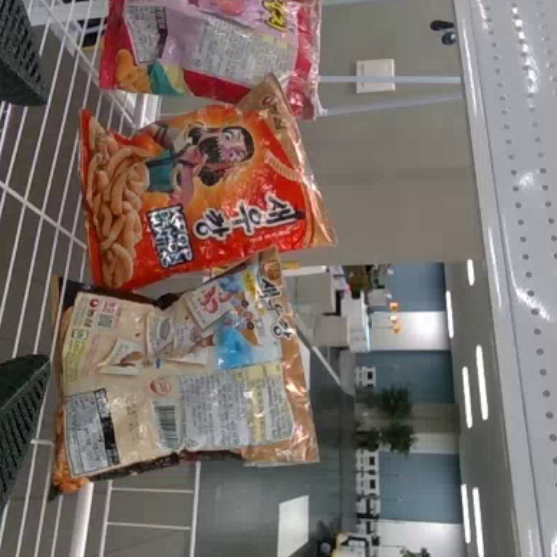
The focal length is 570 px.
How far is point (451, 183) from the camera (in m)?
1.695
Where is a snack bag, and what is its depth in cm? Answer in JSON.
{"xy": [183, 36], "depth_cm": 54.7}
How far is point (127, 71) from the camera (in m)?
0.534
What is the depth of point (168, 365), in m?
0.425
